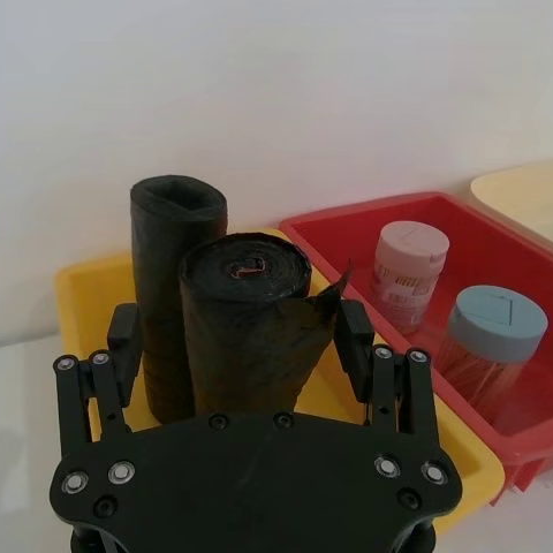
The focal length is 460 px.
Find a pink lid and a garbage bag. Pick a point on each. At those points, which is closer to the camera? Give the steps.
Pink lid: at (413, 248), depth: about 34.1 cm
Garbage bag: at (258, 336), depth: about 15.7 cm
Comparison: 15.7 < 34.1
Answer: garbage bag
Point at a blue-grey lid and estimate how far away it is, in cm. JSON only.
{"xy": [497, 323], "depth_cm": 26.8}
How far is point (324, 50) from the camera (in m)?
0.331
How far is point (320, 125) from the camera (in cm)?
36.2
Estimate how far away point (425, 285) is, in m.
0.349
